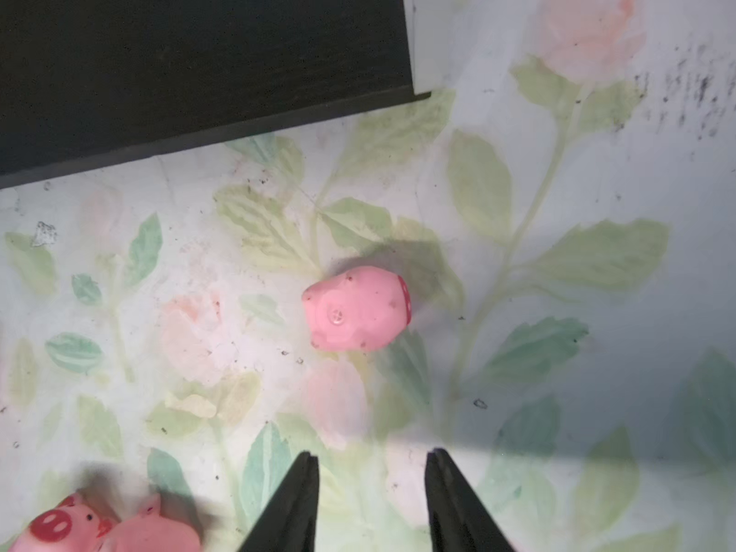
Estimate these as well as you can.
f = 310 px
Working up from the photo's lower edge, would the small pig at x=70, y=527 be met sooner than the pink pig at x=358, y=305?
A: no B: yes
B: yes
Which side of the pink pig at x=358, y=305, right or left from the camera's view, is farther from the small pig at x=70, y=527 for a hand to reach in?
A: right B: left
A: right
Trimming the picture strip by strip from its bottom, does the small pig at x=70, y=527 survive longer than the pink pig at x=358, y=305?
A: no B: yes
A: no
When the pink pig at x=358, y=305 is spotted after the small pig at x=70, y=527 during a straight side-to-side glance across the photo, toward which side, left or right, is the glance moving?
A: left B: right
B: right
